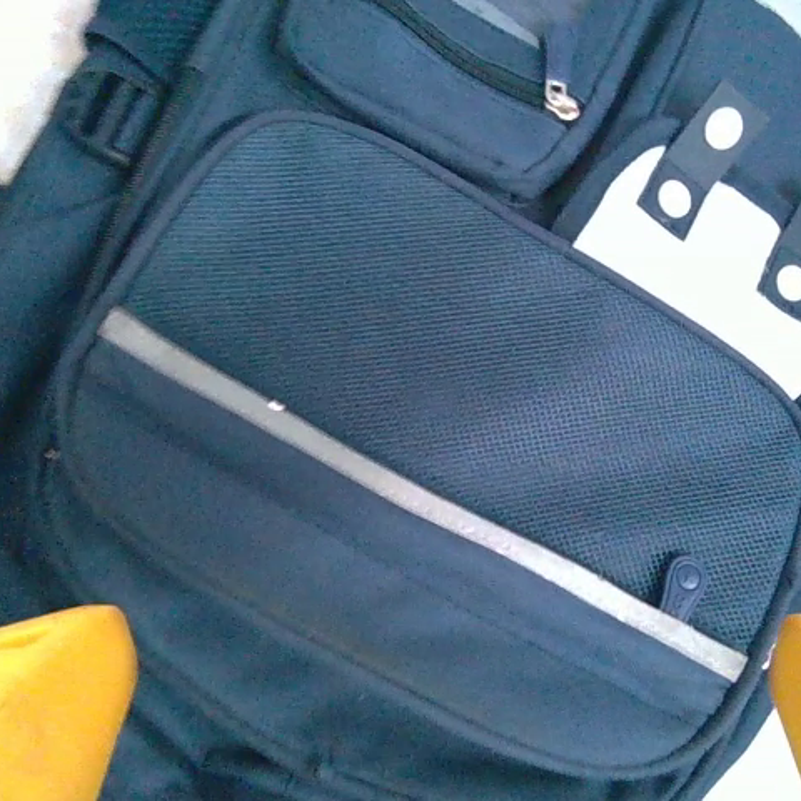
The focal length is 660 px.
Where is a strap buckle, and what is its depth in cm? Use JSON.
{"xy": [110, 109], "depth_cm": 22.8}
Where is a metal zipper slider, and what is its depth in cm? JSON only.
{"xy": [559, 45], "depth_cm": 25.3}
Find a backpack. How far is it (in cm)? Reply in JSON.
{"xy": [459, 359], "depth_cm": 21.6}
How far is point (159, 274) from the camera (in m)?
0.201
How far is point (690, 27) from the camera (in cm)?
27.3
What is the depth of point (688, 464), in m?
0.231
